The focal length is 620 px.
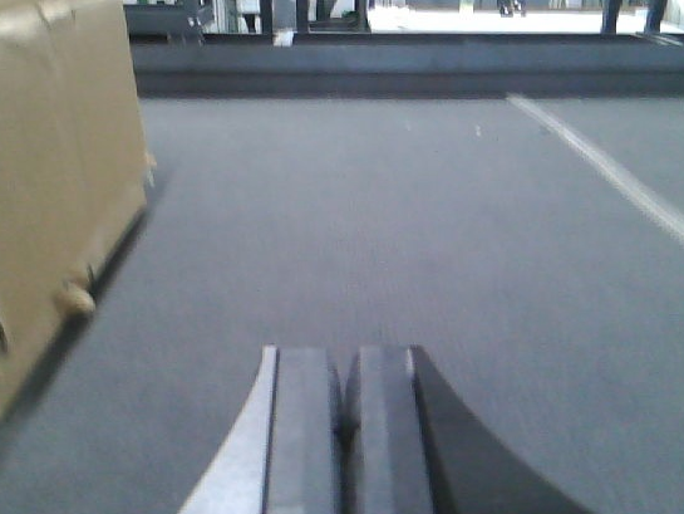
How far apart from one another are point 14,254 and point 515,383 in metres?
0.273

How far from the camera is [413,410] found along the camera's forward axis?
0.094 m

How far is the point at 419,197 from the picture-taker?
58.7 centimetres

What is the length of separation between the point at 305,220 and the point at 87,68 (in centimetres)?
21.1

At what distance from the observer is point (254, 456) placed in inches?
3.30

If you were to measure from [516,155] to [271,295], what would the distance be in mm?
389

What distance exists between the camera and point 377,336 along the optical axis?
0.389 meters

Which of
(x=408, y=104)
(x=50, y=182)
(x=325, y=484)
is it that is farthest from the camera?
(x=408, y=104)

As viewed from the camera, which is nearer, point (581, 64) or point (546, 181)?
point (546, 181)

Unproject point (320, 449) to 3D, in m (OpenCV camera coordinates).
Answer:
(-0.003, 0.026, 0.085)

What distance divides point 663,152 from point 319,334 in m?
0.517

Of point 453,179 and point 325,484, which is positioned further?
point 453,179

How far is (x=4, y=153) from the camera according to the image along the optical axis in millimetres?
302

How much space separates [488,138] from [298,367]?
0.688 metres

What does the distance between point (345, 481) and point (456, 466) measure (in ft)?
0.046

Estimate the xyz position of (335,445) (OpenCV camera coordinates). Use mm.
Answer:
(-1, 26, 87)

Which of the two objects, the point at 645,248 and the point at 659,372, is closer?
the point at 659,372

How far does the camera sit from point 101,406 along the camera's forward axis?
13.08 inches

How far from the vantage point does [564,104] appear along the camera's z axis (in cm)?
87.9

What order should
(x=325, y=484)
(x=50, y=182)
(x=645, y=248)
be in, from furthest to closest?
(x=645, y=248) → (x=50, y=182) → (x=325, y=484)

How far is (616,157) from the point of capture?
68.9 cm

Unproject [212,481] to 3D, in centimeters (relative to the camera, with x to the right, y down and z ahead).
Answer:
(-1.6, 2.8, 7.9)

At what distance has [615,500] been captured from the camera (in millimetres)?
283
